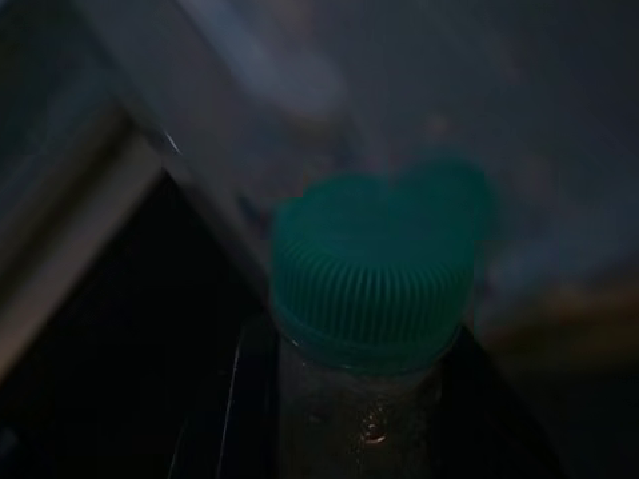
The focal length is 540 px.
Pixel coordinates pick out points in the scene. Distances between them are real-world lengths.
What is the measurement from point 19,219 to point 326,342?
68.9cm

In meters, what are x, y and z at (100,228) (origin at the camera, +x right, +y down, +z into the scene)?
(-0.295, -0.015, 0.718)

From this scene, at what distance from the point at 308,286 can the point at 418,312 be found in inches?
0.53

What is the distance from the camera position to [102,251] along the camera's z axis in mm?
708

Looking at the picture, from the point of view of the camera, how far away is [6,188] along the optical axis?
2.035 feet

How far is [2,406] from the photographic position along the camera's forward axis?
2.079ft

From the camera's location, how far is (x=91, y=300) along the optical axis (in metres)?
0.685

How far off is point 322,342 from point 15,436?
69.3 cm

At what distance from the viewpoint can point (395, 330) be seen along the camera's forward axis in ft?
0.215

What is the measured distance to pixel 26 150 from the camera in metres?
0.625

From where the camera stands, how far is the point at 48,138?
647 mm

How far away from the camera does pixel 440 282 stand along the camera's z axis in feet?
0.214

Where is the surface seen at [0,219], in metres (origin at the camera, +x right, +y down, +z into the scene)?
(-0.380, -0.024, 0.629)

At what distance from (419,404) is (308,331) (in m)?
0.019

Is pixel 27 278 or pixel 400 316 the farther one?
pixel 27 278

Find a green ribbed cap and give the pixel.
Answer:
(376, 259)
